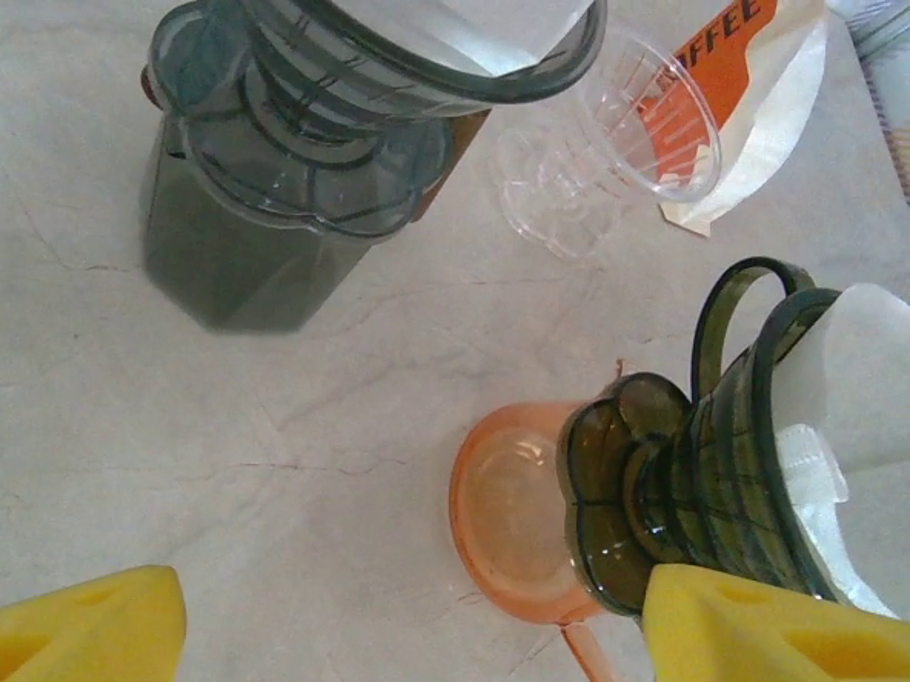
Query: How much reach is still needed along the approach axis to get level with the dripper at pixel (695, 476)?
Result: 2.9 in
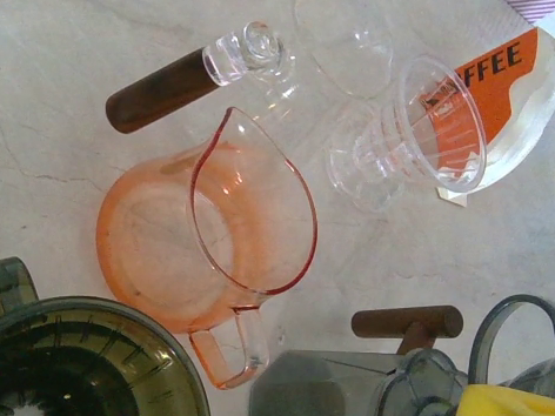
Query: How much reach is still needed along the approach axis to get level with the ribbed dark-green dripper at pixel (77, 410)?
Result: 3.4 in
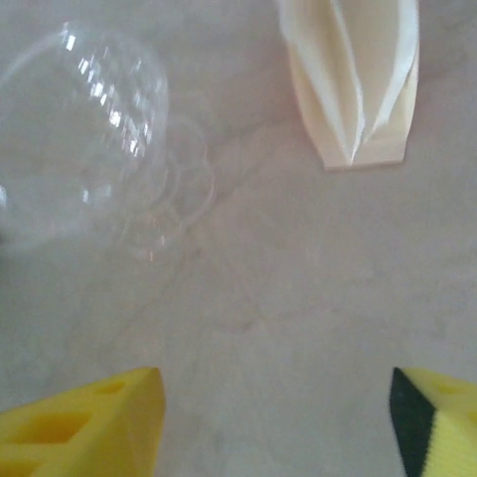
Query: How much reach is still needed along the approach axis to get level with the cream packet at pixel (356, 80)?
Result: 5.2 in
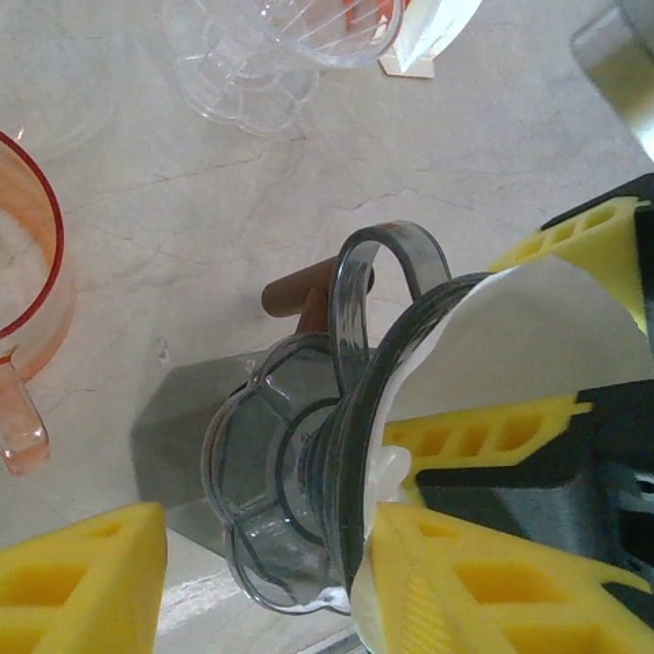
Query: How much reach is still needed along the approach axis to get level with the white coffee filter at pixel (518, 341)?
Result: 1.9 in
